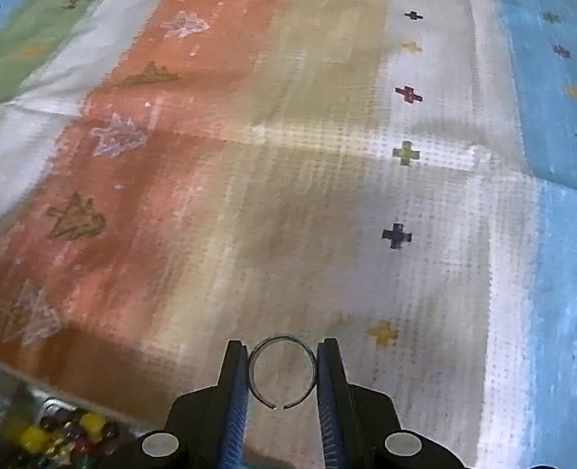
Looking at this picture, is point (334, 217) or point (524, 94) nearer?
point (334, 217)

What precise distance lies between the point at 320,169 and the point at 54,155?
18.1cm

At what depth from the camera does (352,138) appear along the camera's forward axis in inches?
11.30

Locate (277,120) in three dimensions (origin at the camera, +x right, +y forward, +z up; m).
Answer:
(-0.007, 0.298, 0.074)

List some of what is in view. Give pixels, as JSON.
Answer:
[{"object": "thin silver open-ended wire ring", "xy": [282, 372]}]

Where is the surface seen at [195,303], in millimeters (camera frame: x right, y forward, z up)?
(-49, 240, -36)

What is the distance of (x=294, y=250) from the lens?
0.253 meters

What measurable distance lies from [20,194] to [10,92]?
0.121 metres

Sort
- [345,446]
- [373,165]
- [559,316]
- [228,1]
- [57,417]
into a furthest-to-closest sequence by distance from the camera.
[228,1]
[373,165]
[559,316]
[57,417]
[345,446]

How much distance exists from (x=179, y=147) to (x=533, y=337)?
0.788 ft

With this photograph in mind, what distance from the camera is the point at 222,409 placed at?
90 mm

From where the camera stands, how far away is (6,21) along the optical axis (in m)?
0.399

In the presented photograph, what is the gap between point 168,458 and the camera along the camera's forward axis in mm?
72

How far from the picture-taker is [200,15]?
369mm

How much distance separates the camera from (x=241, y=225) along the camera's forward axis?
0.263m

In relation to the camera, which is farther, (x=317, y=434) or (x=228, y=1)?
(x=228, y=1)

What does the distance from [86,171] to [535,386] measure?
0.967ft

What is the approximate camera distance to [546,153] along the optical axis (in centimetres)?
28.0
